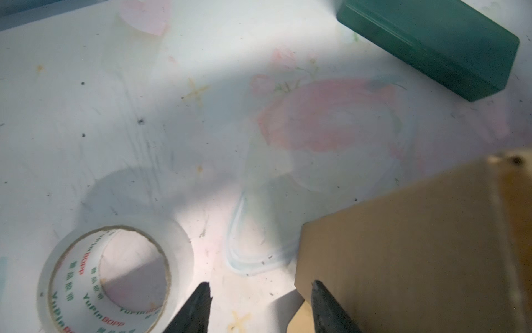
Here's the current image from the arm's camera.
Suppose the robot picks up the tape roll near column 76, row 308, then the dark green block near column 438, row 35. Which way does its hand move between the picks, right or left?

right

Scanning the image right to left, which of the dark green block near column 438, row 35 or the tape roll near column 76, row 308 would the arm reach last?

the tape roll

